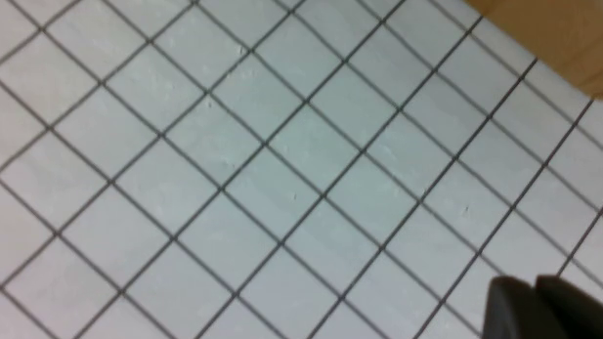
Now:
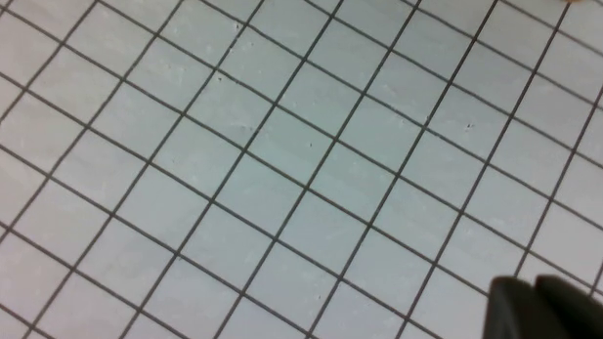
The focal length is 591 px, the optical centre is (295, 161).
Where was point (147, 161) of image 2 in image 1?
[109, 180]
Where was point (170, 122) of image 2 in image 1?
[144, 141]
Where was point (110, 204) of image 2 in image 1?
[57, 221]
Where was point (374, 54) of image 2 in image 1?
[382, 111]
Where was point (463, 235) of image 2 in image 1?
[440, 328]
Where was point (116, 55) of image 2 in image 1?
[100, 54]
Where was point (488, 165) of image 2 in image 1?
[479, 256]
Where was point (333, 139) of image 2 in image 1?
[320, 195]
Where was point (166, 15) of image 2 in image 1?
[165, 22]
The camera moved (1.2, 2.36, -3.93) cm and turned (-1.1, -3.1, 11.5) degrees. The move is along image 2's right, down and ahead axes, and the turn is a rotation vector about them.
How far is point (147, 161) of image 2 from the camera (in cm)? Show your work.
In image 1: (109, 180)
Lens distortion: small
Corrected for the turn = (109, 180) rotated by (1.1, 3.1, -11.5) degrees = (150, 201)
Parallax in y = 201 - 161 = 40 px
Pixels from centre = 201 - 161 = 40 px
Depth = (focal length · move down - pixels from centre · move ahead) / parallax = (591 · 2.36 - 40 · (-3.93)) / 40 = (1394.76 - (-157.2)) / 40 = 1551.96 / 40 = 38.8 cm
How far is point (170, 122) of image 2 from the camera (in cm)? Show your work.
In image 1: (144, 141)
Lens distortion: small
Corrected for the turn = (144, 141) rotated by (1.1, 3.1, -11.5) degrees = (175, 157)
Parallax in y = 157 - 122 = 35 px
Pixels from centre = 157 - 161 = -4 px
Depth = (focal length · move down - pixels from centre · move ahead) / parallax = (591 · 2.36 - (-4) · (-3.93)) / 35 = (1394.76 - 15.72) / 35 = 1379.04 / 35 = 39.4 cm
